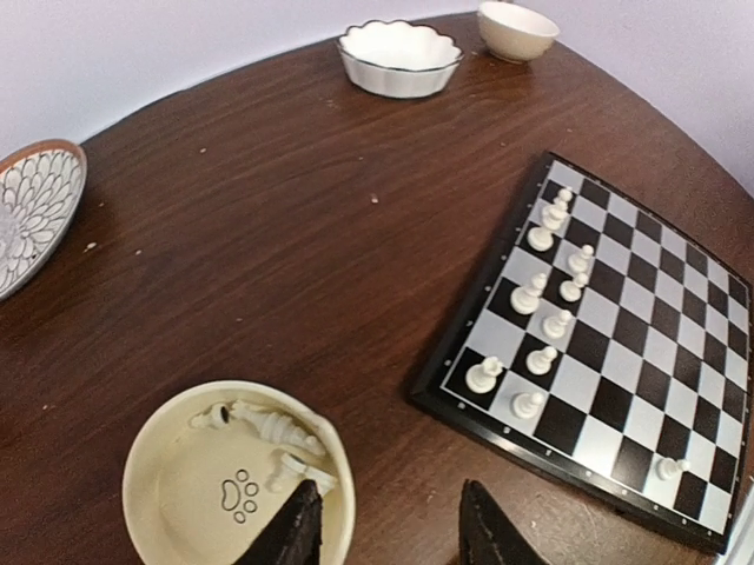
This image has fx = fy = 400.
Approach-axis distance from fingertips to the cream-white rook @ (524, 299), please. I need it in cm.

16.9

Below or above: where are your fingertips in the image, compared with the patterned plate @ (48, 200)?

Below.

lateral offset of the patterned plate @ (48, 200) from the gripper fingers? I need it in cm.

34.1 to the left

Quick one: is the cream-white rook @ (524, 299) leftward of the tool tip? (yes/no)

No.

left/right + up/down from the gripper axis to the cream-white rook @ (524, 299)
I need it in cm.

9.0 to the right and 2.3 down

